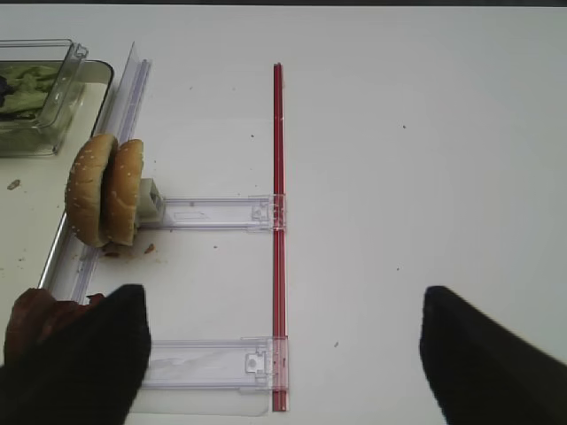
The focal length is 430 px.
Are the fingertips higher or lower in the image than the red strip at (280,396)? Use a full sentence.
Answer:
The fingertips are higher in the image.
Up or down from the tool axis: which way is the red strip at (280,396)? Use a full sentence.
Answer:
In the end effector's frame, pointing straight at the red strip at (280,396) requires the gripper to move down.
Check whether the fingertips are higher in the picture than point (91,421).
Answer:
Yes.
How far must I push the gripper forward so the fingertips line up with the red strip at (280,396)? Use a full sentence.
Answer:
Counting only the direction the gripper points, the red strip at (280,396) is ahead of the jaw tips by 5.5 in.
